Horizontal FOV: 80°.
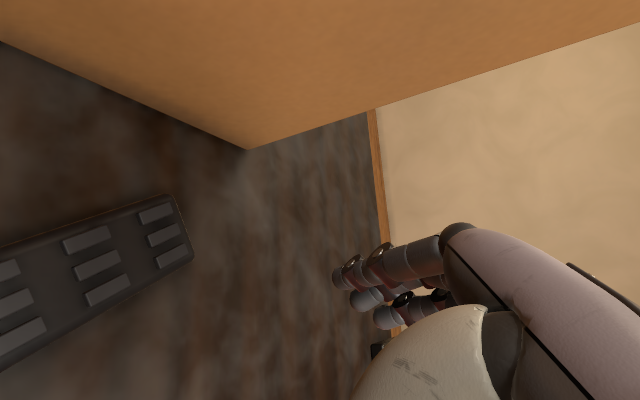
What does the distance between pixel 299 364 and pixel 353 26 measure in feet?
0.972

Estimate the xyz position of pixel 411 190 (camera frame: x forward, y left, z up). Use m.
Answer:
(2.965, -0.707, 0.073)

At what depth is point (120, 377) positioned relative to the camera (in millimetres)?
217

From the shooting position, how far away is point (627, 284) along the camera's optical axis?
2199 mm

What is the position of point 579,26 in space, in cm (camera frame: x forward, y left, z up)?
(21.4, -14.5, 9.7)

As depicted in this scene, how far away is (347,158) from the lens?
1.812 ft

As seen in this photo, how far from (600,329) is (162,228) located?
224 millimetres

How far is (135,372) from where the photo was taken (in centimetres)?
22.5

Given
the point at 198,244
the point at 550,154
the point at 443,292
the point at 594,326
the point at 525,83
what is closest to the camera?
the point at 594,326

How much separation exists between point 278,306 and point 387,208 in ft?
9.012

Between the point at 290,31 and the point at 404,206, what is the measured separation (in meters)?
2.850

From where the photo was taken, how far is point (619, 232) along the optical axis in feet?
7.421

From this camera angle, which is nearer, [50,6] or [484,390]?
[484,390]

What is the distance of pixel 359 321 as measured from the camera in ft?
1.597

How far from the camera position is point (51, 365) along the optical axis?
18.9 centimetres

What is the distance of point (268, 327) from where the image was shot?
0.334 metres

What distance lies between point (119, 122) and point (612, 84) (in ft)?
9.879

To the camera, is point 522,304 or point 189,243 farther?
point 189,243

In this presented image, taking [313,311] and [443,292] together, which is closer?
[443,292]

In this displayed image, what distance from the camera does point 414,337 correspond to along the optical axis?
7.9cm

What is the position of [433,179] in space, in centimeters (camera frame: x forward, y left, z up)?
(289.2, -85.5, 15.4)

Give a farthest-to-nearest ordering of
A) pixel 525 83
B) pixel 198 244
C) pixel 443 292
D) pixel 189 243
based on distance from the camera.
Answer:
pixel 525 83, pixel 198 244, pixel 189 243, pixel 443 292

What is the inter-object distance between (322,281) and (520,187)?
2.542 m
